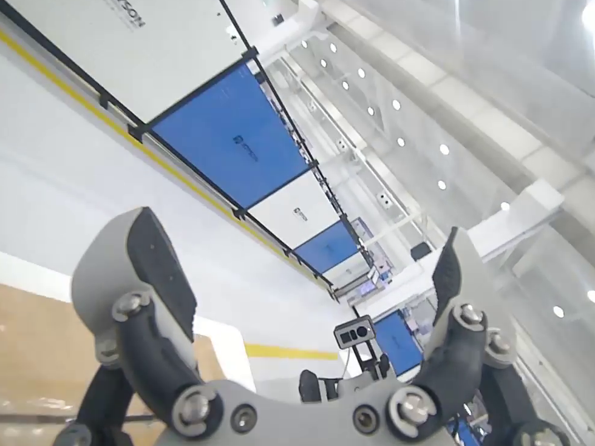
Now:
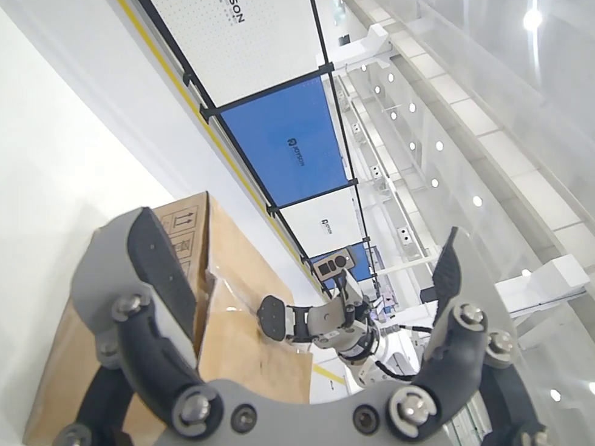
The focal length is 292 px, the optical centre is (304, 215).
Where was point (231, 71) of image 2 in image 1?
[146, 80]
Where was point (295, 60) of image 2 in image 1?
[214, 54]
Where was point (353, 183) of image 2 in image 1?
[314, 165]
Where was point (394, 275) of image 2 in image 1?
[384, 240]
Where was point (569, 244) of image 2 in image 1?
[538, 169]
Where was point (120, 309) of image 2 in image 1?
on the gripper
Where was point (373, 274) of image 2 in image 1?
[360, 247]
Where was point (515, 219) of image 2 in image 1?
[483, 159]
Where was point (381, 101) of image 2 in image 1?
[330, 73]
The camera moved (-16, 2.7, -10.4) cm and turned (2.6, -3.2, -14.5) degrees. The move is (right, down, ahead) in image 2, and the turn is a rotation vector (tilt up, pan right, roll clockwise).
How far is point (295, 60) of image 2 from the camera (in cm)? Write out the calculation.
In image 1: (214, 54)
Lens distortion: small
Corrected for the turn = (214, 54) rotated by (-2.6, 3.2, 14.5) degrees = (273, 58)
Parallax in x = 273 - 295 = -22 px
Pixels from centre = 273 - 304 = -31 px
Depth = (focal length · move right - pixels from centre · move ahead) / parallax = (292 · (-16) - (-31) · (-10.4)) / (-22) = (-4672 - 322.4) / (-22) = -4994.4 / (-22) = 227.0 cm
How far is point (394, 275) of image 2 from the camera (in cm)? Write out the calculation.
In image 1: (384, 240)
Lens distortion: small
Corrected for the turn = (384, 240) rotated by (-2.6, 3.2, 14.5) degrees = (391, 276)
Parallax in x = 391 - 394 = -3 px, too small to triangulate
Estimated depth ≈ 639.3 cm
